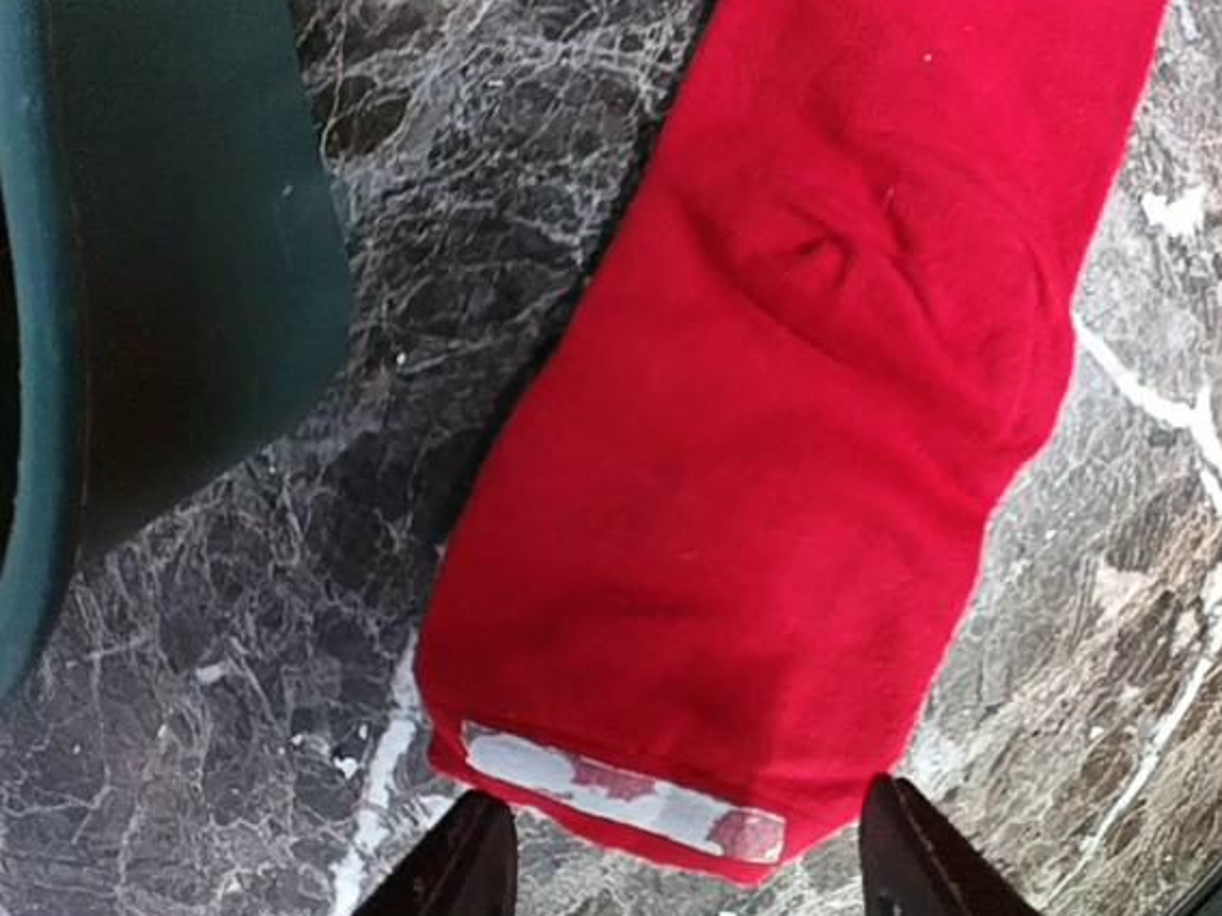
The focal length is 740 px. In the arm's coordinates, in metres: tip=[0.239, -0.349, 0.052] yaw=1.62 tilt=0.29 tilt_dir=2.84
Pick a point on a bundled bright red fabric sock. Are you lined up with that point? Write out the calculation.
Bundled bright red fabric sock: pixel (712, 565)
Going straight down, the gripper lands at: (670, 728)
Error right in the picture ≈ 0.007 m
Error up in the picture ≈ 0.027 m
Picture right, in the arm's axes = (cos(yaw), sin(yaw)) = (cos(1.62), sin(1.62)) = (-0.049, 0.999)
Picture up, in the arm's axes = (-sin(yaw), cos(yaw)) = (-0.999, -0.049)
Move = error right · picture right + error up · picture up = 0.007 · (-0.049, 0.999) + 0.027 · (-0.999, -0.049) = (-0.027, 0.006) m
Target = tip + move = (0.239, -0.349) + (-0.027, 0.006) = (0.212, -0.343) m
Distance to move = √((-0.027)² + 0.006²) = 0.028 m
Lined up (within 0.02 m)? 0.028 ≥ 0.02, so no
